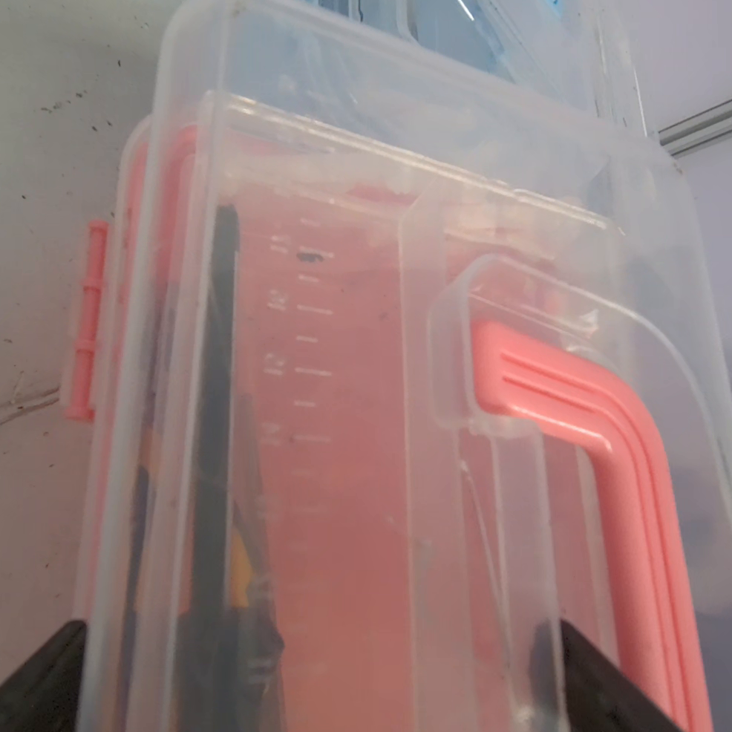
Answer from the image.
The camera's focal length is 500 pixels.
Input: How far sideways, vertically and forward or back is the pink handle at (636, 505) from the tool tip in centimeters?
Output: 6.5 centimetres right, 1.8 centimetres up, 1.8 centimetres forward
